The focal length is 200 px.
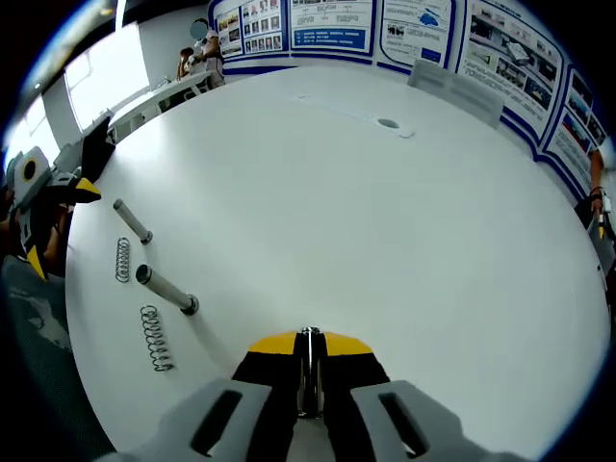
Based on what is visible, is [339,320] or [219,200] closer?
[339,320]

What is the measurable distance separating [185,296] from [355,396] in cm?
12.5

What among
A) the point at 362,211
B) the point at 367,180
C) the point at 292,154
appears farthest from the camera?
the point at 292,154

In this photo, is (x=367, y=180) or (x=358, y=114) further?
(x=358, y=114)

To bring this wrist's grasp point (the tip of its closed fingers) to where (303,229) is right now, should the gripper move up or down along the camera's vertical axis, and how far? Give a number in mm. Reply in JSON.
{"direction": "up", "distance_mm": 69}

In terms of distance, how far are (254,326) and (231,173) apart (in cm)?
17.4

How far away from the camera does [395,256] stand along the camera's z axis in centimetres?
15.4

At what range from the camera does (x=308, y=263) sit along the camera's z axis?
0.152 m

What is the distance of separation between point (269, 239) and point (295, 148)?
0.464 ft

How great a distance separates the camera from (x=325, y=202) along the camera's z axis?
187mm

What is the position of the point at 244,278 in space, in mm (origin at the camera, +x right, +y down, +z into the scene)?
(-50, 30, 144)

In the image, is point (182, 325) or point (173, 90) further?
point (173, 90)

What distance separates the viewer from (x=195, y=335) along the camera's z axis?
117mm

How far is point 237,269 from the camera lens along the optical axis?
0.486 feet

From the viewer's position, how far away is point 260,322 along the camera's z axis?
126 millimetres

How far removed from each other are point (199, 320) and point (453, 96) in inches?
38.47

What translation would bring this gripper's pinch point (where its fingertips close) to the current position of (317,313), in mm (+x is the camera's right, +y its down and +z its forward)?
(-1, -11, 5)

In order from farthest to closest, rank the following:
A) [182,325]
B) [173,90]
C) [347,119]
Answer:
[173,90]
[347,119]
[182,325]

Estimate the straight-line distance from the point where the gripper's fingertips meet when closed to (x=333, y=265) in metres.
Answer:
0.050

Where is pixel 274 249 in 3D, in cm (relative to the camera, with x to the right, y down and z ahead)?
(-2.9, 0.9, 15.8)

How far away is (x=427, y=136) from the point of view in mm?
291

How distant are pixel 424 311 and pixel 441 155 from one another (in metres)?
0.255

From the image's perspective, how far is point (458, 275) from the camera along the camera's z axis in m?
0.142

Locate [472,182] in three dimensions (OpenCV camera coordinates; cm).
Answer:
(23.4, -8.2, 22.1)

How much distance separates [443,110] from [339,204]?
58.4cm

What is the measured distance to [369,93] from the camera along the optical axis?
43.1 centimetres

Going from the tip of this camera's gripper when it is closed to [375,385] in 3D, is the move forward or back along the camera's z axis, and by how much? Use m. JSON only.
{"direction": "back", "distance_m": 0.071}
